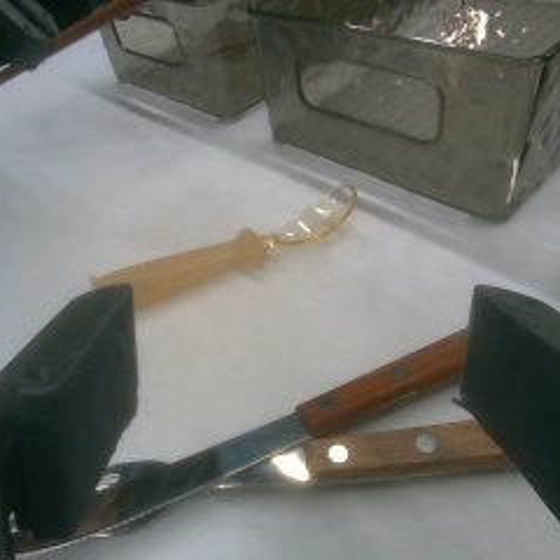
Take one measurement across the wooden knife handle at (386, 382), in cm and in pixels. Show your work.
Actual span ≈ 1.4 cm
Opposite edges: (380, 369), (398, 407)
Span in the image = √((398 − 380)² + (407 − 369)²) = 42 px
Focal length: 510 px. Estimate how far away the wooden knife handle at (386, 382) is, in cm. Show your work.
Depth = focal length × actual span ÷ span in the image = 510 × 1.4 ÷ 42 = 17.0 cm
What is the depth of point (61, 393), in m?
0.066
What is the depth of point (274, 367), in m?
0.198
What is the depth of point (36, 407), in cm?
6.4
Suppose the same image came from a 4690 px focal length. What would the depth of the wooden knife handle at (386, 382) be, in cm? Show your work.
Depth = focal length × actual span ÷ span in the image = 4690 × 1.4 ÷ 42 = 156.3 cm
